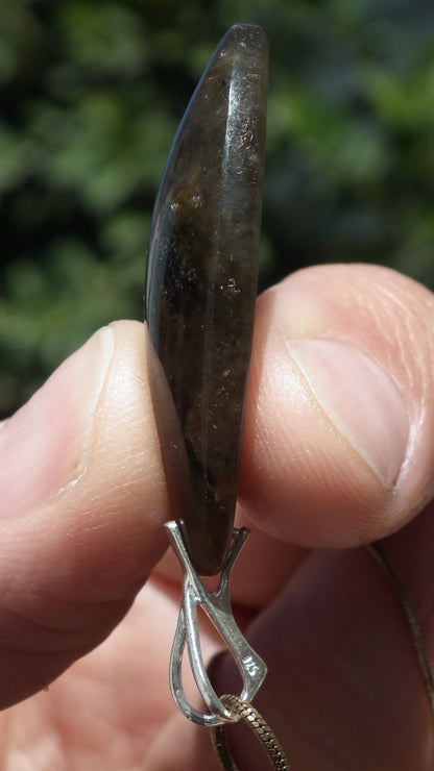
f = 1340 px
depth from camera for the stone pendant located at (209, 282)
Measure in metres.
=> 0.098
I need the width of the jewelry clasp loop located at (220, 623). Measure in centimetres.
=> 0.5
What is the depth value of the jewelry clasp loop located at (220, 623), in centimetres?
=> 10.1
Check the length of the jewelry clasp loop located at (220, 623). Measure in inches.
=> 0.6
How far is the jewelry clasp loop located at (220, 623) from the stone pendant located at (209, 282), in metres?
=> 0.026
